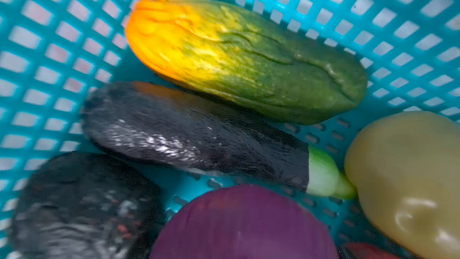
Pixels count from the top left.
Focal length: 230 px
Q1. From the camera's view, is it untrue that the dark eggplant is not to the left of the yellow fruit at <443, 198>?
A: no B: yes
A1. B

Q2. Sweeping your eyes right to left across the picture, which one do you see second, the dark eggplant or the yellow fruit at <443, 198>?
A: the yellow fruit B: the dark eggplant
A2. B

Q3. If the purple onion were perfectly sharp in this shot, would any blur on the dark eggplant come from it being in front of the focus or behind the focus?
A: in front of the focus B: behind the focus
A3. B

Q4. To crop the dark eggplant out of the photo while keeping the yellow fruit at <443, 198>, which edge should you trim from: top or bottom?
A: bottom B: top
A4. B

